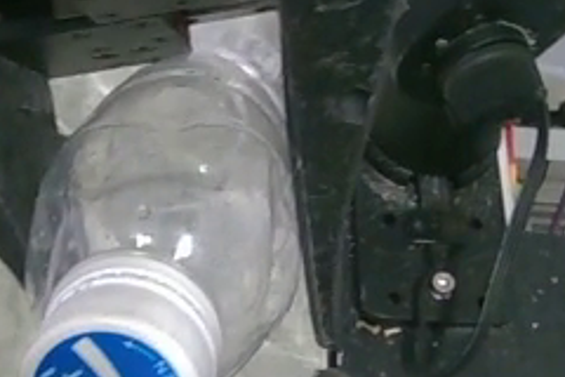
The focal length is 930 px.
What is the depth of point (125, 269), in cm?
15.4
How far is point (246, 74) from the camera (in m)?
0.212
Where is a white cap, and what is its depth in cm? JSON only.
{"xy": [123, 361], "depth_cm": 14.0}
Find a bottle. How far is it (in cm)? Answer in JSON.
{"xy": [163, 267], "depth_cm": 15.8}
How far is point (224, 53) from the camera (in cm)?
22.4
